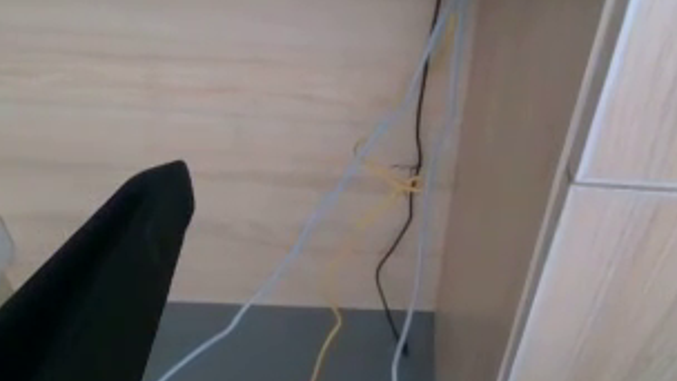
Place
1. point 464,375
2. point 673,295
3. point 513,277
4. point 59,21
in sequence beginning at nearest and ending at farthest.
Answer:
point 673,295
point 513,277
point 464,375
point 59,21

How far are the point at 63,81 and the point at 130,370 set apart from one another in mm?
982

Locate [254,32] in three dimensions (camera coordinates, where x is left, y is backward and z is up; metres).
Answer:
(0.099, -0.939, 0.193)

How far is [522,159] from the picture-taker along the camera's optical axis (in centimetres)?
53.1

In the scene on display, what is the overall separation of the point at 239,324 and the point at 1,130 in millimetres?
469

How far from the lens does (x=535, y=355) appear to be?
534 mm

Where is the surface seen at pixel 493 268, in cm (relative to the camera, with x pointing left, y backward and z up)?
(-13.6, -63.8, -6.9)

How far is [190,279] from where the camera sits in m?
1.29

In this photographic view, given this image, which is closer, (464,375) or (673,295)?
(673,295)

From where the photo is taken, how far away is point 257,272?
125.7 centimetres

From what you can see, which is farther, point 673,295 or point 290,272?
point 290,272

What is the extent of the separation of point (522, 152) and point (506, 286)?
10.8 cm

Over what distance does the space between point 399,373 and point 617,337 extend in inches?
28.55

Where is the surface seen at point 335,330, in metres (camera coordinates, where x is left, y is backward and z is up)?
(0.002, -1.265, -0.239)

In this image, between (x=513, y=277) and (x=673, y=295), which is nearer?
(x=673, y=295)

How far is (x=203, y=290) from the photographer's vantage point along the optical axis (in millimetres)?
1304

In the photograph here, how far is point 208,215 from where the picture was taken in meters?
1.18

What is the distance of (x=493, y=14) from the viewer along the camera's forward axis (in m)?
0.71

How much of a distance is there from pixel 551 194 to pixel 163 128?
728mm

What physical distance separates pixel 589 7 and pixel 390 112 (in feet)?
2.05

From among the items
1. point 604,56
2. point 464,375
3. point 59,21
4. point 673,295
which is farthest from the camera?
point 59,21

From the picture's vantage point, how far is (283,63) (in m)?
0.96

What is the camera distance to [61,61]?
1001 millimetres
